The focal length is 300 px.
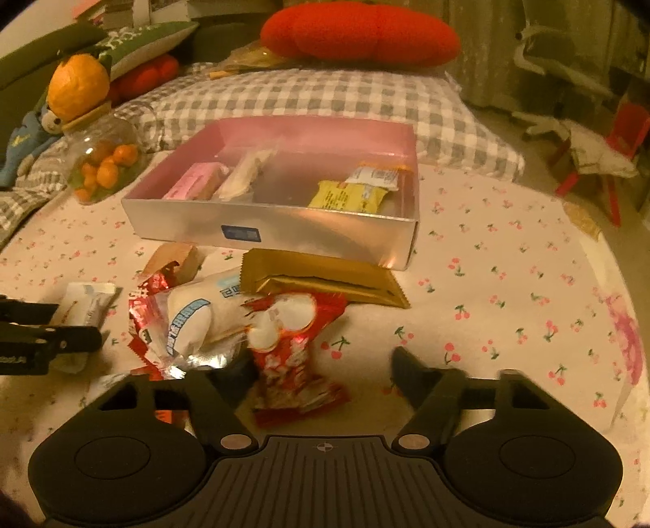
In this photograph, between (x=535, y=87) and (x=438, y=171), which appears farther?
(x=535, y=87)

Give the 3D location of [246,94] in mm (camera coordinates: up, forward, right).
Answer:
(267, 366, -114)

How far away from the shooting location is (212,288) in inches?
6.25

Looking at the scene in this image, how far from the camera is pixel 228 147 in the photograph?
0.376 m

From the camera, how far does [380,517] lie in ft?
0.121

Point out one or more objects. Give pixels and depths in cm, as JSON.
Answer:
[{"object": "red packet", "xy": [293, 345], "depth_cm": 13.7}, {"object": "checked pillow", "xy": [308, 93], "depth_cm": 34.9}]

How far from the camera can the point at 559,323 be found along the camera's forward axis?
178 millimetres

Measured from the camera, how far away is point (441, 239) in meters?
0.241

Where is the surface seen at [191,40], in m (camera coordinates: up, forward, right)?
(0.685, 0.600, -0.384)

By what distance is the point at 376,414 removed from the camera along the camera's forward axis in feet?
0.490

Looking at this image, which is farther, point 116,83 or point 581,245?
point 116,83

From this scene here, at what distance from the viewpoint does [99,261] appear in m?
0.246

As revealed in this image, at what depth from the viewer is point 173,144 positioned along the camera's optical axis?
1.287ft

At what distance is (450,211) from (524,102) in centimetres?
190.7

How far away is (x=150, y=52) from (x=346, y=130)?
0.622 meters

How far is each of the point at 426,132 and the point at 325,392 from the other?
1.043 ft

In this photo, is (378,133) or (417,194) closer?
(417,194)

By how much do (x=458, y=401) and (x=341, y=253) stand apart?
155 millimetres
